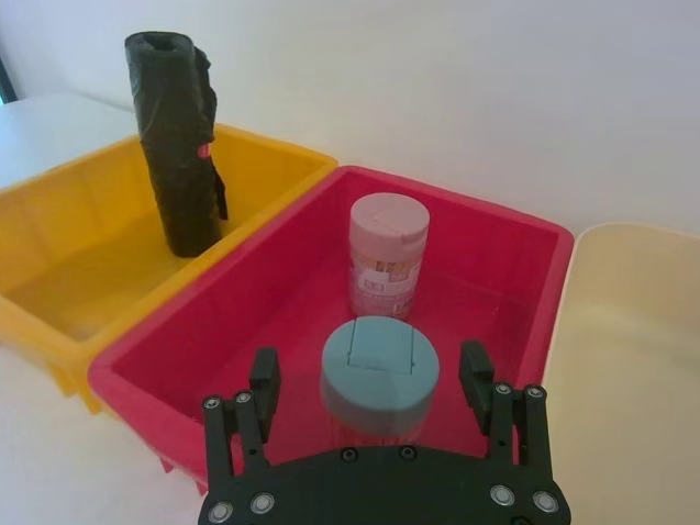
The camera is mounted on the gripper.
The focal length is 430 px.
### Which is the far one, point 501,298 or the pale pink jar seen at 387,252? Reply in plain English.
The more distant is point 501,298.

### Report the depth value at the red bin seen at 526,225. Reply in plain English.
Close to 0.299 m.

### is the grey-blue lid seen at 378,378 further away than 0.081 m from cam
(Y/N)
Y

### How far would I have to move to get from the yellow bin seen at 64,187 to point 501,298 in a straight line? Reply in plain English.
I'd say 0.333 m.

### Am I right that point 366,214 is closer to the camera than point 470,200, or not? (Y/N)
Y

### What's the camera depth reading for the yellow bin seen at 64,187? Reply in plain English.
I'd say 0.308 m.

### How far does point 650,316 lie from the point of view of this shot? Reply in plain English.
It's about 0.312 m away.

